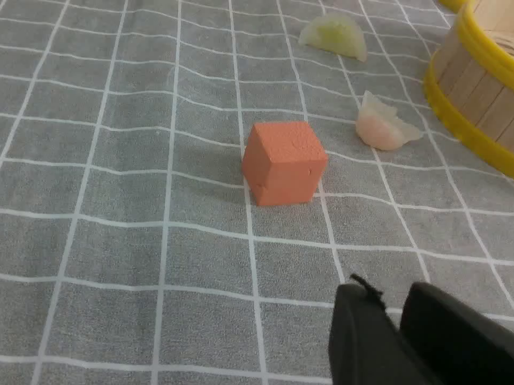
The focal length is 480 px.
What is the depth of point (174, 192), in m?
0.287
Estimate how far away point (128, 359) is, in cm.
21.7
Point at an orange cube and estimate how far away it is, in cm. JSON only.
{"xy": [284, 163], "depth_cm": 26.1}
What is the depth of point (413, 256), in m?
0.284
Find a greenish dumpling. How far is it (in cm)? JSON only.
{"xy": [332, 37], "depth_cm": 43.7}
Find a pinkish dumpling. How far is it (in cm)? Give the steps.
Pixel: (381, 128)
Edge pixels: (357, 111), (406, 143)
Span in pixels = √((406 - 357)² + (143 - 111)²) = 59 px
Actual span ≈ 4.2 cm
Depth = focal length · actual span / span in pixels = 480 · 4.2 / 59 = 34.2 cm
